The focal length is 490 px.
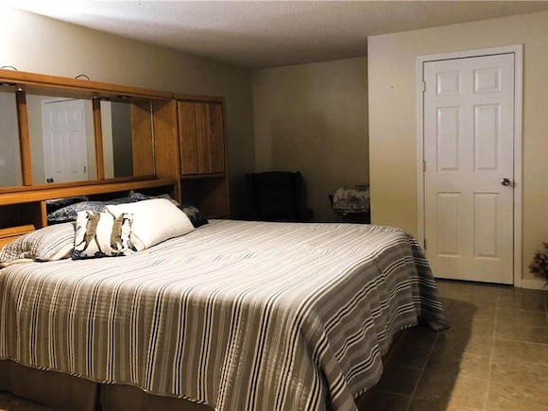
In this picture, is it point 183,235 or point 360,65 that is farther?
point 360,65

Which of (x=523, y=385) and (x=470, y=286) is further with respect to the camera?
(x=470, y=286)

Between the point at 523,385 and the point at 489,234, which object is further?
the point at 489,234

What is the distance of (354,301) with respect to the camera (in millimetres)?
2101

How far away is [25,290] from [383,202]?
129 inches

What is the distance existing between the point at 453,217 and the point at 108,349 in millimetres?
3333

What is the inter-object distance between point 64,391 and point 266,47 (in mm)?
3674

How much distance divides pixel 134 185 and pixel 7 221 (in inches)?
39.0

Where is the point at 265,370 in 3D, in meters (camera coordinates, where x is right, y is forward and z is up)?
(-0.03, 1.77, -0.60)

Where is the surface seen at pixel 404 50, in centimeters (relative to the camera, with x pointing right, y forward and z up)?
(120, 445, 142)

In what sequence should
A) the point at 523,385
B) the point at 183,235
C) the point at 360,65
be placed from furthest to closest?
the point at 360,65 > the point at 183,235 > the point at 523,385

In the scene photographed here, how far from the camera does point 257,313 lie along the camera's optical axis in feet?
5.95

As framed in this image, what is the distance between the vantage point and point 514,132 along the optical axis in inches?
162

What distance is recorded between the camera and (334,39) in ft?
15.2

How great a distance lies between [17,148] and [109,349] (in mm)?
1716

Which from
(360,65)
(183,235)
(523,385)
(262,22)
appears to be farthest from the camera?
(360,65)

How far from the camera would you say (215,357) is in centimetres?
190

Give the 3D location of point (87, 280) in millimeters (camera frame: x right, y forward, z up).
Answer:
(-865, 2272, -346)

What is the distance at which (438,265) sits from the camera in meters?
4.56

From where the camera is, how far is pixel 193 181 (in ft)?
16.0

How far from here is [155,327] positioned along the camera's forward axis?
204 centimetres

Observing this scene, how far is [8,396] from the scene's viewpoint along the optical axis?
2.59 metres

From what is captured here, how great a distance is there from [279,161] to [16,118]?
349 centimetres
